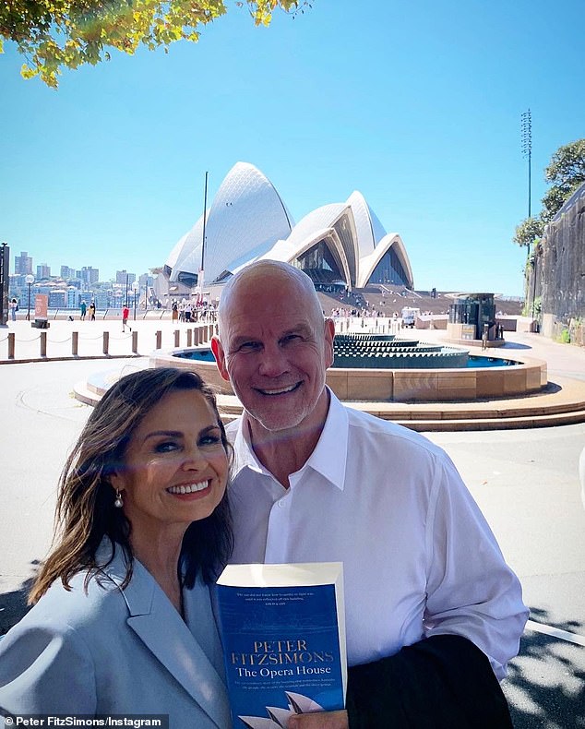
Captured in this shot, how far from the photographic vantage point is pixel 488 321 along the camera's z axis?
21016 mm

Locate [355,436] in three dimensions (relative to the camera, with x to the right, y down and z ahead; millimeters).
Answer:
(151, 171, 1349)

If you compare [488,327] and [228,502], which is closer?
[228,502]

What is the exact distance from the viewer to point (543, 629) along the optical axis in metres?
2.73

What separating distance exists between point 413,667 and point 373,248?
69.4 meters

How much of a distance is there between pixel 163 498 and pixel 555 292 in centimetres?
2921

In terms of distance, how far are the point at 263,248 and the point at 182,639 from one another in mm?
65141

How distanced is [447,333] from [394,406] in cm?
1701

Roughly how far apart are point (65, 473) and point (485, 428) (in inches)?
267

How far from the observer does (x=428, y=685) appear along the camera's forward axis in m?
1.09

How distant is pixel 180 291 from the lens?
76750 millimetres

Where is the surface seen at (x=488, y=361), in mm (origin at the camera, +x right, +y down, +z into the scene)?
(4759, -78, 13664)

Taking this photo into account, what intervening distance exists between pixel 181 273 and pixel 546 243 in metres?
53.6

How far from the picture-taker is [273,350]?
133cm

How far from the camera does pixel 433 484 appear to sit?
4.18 ft

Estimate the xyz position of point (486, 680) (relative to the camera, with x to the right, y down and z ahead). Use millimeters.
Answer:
(388, 632, 1125)

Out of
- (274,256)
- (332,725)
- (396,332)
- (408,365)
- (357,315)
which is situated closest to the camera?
(332,725)

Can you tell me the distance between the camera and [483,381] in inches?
337

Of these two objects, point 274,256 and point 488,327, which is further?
point 274,256

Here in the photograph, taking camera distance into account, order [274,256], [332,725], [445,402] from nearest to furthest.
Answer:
[332,725]
[445,402]
[274,256]

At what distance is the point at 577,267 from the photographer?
2278cm

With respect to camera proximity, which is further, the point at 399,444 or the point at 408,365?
the point at 408,365

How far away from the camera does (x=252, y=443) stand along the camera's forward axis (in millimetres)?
1400
